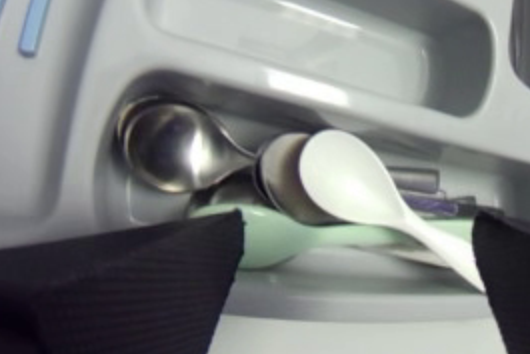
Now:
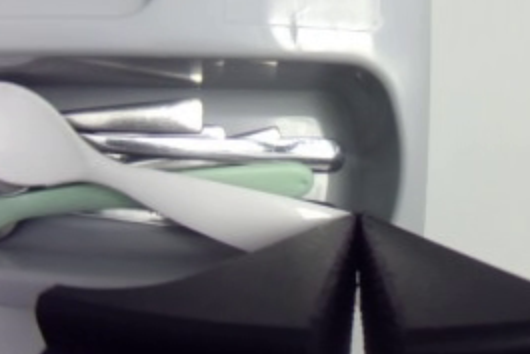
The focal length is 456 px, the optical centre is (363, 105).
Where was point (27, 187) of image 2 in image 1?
[334, 226]
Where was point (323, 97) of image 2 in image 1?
[506, 181]
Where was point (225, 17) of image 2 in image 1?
[508, 132]
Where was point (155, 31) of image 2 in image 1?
[474, 134]
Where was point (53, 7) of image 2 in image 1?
[350, 78]
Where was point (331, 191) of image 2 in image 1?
hidden
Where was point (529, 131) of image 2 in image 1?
out of view
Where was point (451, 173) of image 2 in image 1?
out of view
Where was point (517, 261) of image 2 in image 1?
out of view
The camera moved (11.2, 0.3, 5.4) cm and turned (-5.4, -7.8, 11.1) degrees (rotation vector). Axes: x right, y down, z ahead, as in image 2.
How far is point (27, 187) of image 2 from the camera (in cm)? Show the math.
Match in image 1: (334, 226)
Lens distortion: too large to triangulate
Depth by eye ≈ 10.0 cm
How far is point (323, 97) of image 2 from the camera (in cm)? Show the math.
Match in image 1: (506, 181)
Lens distortion: too large to triangulate
Depth by eye ≈ 14.4 cm
